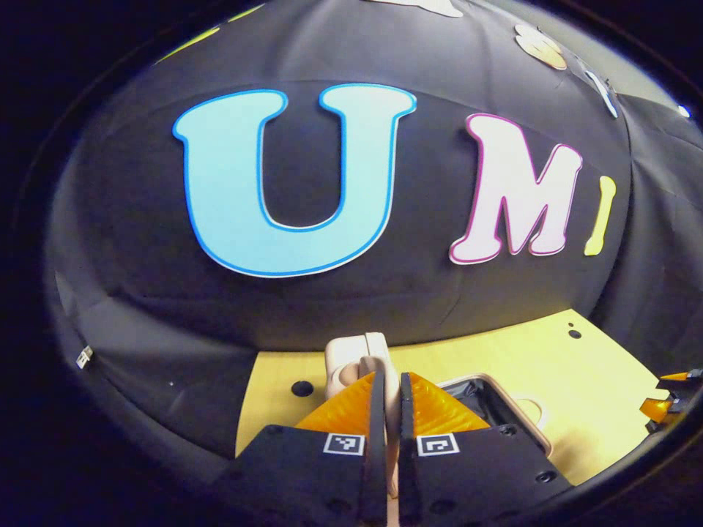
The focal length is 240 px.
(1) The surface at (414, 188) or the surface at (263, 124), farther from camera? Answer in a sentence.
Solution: Of the surface at (414, 188) and the surface at (263, 124), the camera is farther from the surface at (414, 188).
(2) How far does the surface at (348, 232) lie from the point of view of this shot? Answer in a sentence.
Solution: The range from the camera to the surface at (348, 232) is 0.304 m.
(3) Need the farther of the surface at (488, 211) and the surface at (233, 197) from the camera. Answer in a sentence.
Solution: Of the surface at (488, 211) and the surface at (233, 197), the one farther from the camera is the surface at (488, 211).
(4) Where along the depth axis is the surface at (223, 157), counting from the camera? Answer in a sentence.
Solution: The distance between the lens and the surface at (223, 157) is 0.226 m.
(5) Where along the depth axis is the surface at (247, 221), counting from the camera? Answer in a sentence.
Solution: The distance from the camera to the surface at (247, 221) is 0.275 m.
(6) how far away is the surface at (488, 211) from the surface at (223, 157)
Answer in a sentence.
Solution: The estimated distance from the surface at (488, 211) to the surface at (223, 157) is 0.376 m.
